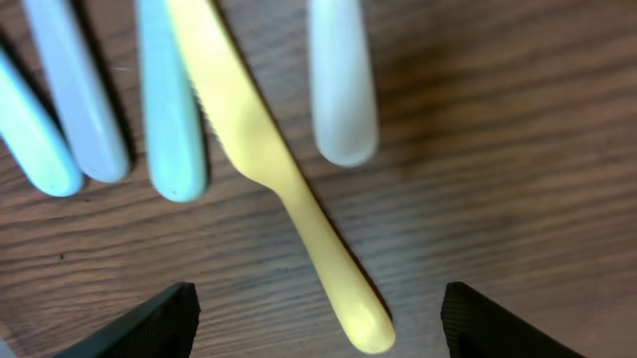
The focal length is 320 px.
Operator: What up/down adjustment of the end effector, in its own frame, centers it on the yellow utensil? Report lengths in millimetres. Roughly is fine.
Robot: 33 millimeters up
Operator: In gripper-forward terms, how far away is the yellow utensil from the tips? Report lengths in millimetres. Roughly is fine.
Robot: 46 millimeters
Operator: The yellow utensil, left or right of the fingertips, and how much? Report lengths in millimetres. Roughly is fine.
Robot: 25 millimeters to the left
